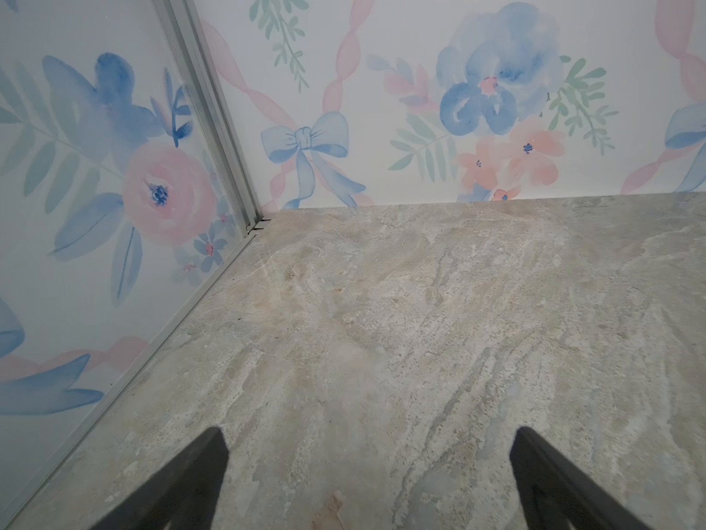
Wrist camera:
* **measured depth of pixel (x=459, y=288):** 294 mm
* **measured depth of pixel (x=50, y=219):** 285 mm
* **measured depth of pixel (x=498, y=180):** 445 mm
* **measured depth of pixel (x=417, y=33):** 380 mm
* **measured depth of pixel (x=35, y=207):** 275 mm
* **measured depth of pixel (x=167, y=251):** 402 mm
